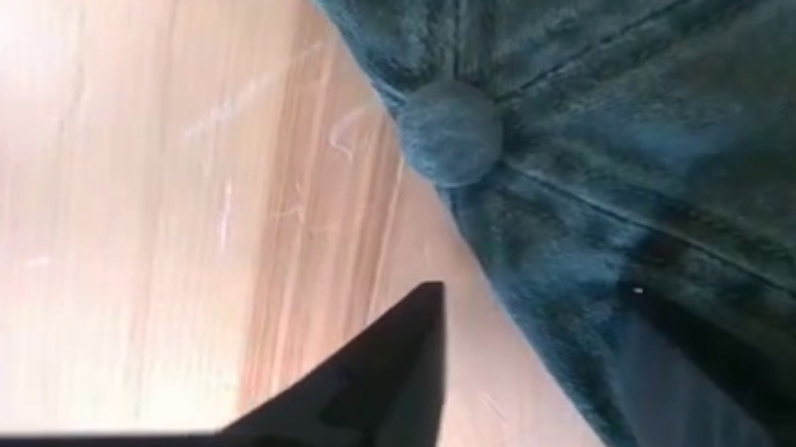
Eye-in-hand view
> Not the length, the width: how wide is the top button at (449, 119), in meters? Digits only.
0.017
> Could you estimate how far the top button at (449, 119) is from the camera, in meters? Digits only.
0.102
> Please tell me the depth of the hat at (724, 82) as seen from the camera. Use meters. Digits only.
0.099
